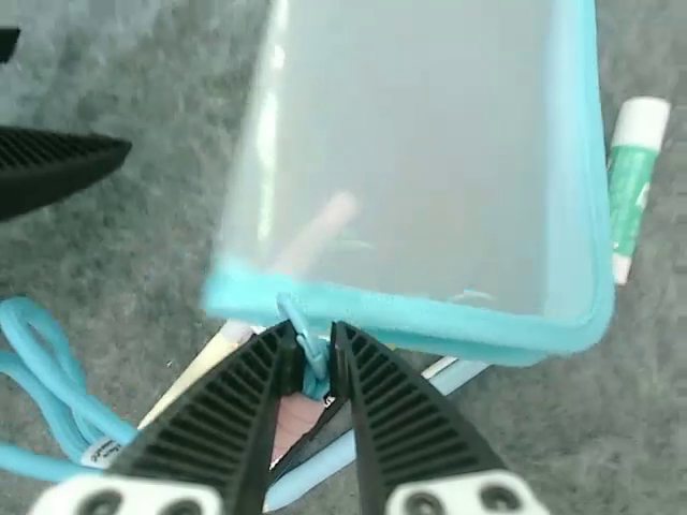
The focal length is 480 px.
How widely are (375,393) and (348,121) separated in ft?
0.445

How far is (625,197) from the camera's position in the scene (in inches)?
8.64

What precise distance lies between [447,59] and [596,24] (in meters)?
0.077

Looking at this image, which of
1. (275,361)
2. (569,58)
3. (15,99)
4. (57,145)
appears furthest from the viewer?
(569,58)

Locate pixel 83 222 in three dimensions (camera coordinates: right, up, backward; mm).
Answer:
(-111, 15, -200)

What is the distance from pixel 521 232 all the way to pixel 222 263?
12.9 cm

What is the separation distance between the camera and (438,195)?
0.680 feet

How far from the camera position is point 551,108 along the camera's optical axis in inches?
8.70

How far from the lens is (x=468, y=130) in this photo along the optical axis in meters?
0.212

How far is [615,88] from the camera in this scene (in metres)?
0.230

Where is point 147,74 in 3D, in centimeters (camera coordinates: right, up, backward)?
(-8.6, 7.6, -20.2)

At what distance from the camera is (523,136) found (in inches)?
8.47

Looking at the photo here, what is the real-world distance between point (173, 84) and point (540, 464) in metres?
0.234

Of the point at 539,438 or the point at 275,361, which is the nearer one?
the point at 275,361

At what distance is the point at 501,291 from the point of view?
20.8 cm

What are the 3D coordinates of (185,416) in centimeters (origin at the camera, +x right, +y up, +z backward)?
(-3.2, -3.0, -9.1)

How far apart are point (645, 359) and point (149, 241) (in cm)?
23.4

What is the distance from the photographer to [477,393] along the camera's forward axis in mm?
221

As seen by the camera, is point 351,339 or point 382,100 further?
point 382,100

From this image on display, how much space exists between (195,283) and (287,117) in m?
0.081

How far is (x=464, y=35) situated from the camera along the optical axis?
0.217 meters

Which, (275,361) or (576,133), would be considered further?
(576,133)

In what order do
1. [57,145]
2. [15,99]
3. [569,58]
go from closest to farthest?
[57,145]
[15,99]
[569,58]
